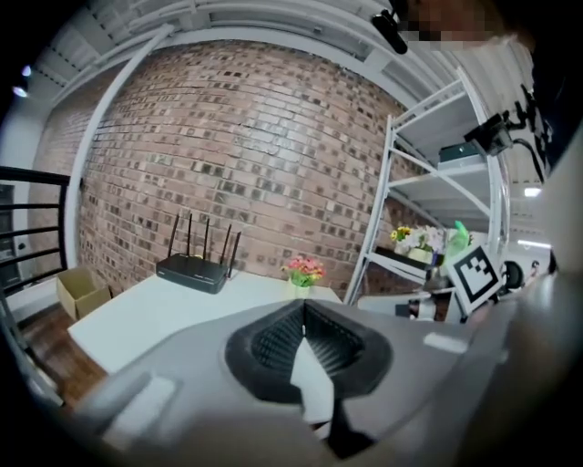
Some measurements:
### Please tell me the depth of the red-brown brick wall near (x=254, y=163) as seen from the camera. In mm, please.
About 603 mm

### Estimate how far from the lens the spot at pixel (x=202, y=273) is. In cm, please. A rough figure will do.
About 42 cm

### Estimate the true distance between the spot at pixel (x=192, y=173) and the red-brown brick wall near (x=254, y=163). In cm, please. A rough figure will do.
About 32 cm

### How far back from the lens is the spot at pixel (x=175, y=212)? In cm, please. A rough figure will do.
About 55 cm

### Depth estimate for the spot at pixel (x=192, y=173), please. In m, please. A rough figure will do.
About 0.55 m

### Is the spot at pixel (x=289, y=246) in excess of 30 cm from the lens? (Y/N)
Y

